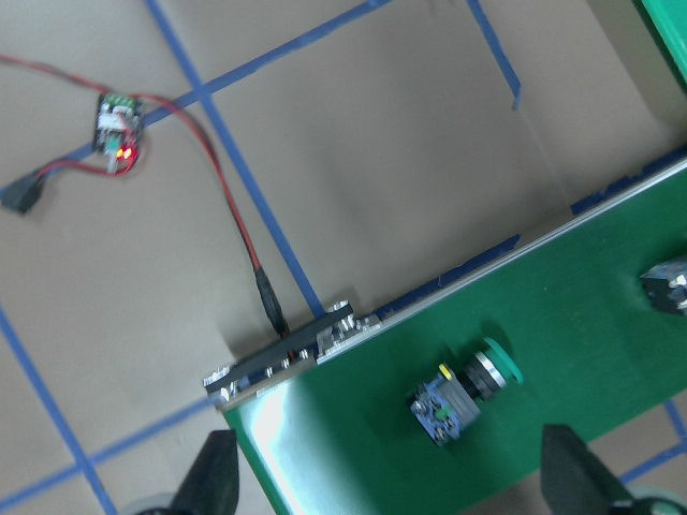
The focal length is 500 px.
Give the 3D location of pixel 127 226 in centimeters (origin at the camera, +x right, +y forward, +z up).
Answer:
(-18.6, 42.2, 2.8)

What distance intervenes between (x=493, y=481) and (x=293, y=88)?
1.154 feet

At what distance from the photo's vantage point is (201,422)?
1.407 ft

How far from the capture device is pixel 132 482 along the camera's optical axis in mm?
427

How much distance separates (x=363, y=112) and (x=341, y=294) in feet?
0.522

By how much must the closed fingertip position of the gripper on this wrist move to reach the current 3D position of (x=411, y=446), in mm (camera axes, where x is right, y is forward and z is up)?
(35, 203, -80)

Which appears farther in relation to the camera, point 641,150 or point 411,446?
point 641,150

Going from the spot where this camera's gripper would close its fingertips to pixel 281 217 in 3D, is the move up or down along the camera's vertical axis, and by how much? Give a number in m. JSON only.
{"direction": "up", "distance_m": 0.094}

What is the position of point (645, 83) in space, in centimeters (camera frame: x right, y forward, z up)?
(26.6, 44.1, 15.7)

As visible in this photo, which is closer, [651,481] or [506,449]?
[506,449]

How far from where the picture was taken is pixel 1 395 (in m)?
0.420

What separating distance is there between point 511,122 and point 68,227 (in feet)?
1.284

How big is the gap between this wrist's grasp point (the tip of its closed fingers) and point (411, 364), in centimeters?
20.7

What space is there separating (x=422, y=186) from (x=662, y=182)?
18.1cm

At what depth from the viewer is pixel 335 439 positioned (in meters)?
0.361

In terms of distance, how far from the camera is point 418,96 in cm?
43.2

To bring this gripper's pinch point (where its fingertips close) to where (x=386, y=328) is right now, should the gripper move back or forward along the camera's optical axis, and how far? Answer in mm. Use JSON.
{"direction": "forward", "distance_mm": 202}

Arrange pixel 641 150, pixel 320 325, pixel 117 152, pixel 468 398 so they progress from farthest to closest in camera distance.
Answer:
pixel 641 150
pixel 117 152
pixel 320 325
pixel 468 398

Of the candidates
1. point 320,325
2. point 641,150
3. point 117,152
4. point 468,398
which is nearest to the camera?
point 468,398

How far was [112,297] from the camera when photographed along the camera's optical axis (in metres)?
0.423

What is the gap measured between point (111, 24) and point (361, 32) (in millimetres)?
211

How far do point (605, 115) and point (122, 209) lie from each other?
428 millimetres

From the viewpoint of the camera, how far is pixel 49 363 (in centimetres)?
42.1

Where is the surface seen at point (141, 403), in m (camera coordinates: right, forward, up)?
(-0.176, 0.426, -0.124)

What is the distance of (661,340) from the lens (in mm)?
371

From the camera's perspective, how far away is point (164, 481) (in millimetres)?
428

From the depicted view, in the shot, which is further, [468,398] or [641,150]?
[641,150]
